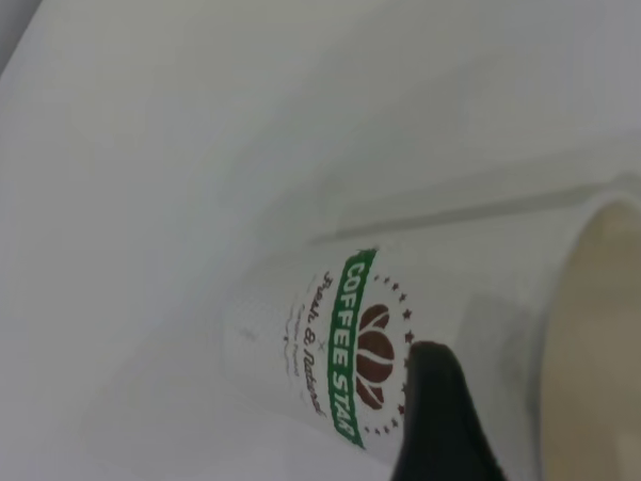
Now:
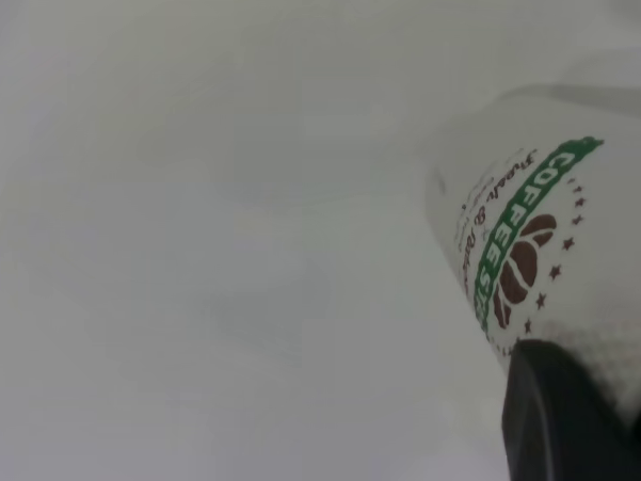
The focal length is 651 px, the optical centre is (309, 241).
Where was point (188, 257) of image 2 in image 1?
[116, 461]
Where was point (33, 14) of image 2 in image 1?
out of view
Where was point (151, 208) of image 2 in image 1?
[86, 420]
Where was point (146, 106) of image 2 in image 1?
[71, 332]
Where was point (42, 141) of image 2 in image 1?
[7, 371]
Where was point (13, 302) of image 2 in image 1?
out of view
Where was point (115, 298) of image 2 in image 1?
out of view
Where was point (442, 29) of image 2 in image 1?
[249, 246]
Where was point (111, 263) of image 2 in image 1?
[65, 474]
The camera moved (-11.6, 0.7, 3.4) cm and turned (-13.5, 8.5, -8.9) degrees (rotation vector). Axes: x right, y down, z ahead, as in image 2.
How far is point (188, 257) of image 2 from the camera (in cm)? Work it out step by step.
Same point in image 1: (116, 461)
Lens distortion: small
Without the rotation = (116, 461) rotated by (13.5, -8.5, 8.9) degrees = (-4, 268)
Shift in x = -4 − 188 = -192 px
Pixels from centre = -4 − 309 = -313 px
Depth = (focal length × move right − pixels from centre × move ahead) / shift = (651 × (-11.6) − (-313) × 3.4) / (-192) = (-7551.6 − (-1064.2)) / (-192) = -6487.4 / (-192) = 33.8 cm
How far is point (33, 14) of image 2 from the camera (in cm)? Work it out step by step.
Same point in image 1: out of view, so can't triangulate
Estimated depth ≈ 35.7 cm
